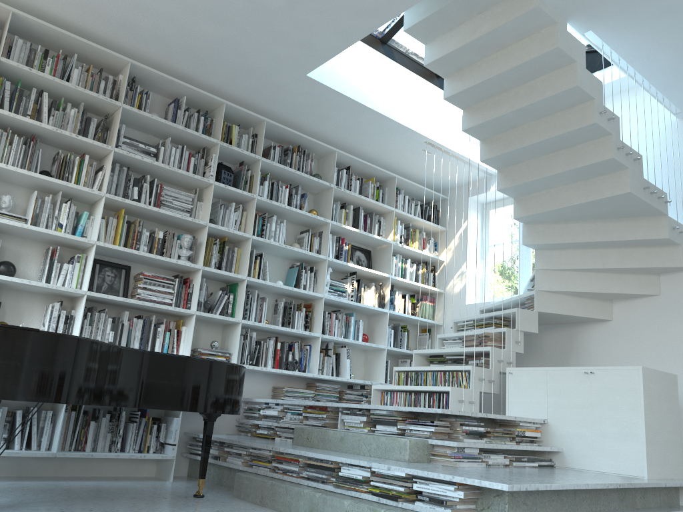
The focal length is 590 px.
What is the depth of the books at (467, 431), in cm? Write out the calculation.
Opposite edges: (452, 432), (485, 430)
Physical size ≈ 20.2 cm
Size in pixels = √((485 − 452)² + (432 − 430)²) = 33 px
Depth = focal length × physical size / size in pixels = 590 × 20.2 / 33 = 361.2 cm
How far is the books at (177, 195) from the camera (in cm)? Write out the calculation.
Opposite edges: (161, 192), (193, 197)
Physical size ≈ 26.6 cm
Size in pixels = √((193 − 161)² + (197 − 192)²) = 32 px
Depth = focal length × physical size / size in pixels = 590 × 26.6 / 32 = 490.4 cm
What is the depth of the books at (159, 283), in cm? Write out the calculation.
Opposite edges: (139, 280), (174, 285)
Physical size ≈ 28.0 cm
Size in pixels = √((174 − 139)² + (285 − 280)²) = 35 px
Depth = focal length × physical size / size in pixels = 590 × 28.0 / 35 = 472.0 cm
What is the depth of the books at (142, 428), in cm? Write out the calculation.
Opposite edges: (144, 408), (141, 452)
Physical size ≈ 33.2 cm
Size in pixels = √((144 − 141)² + (452 − 408)²) = 44 px
Depth = focal length × physical size / size in pixels = 590 × 33.2 / 44 = 445.2 cm
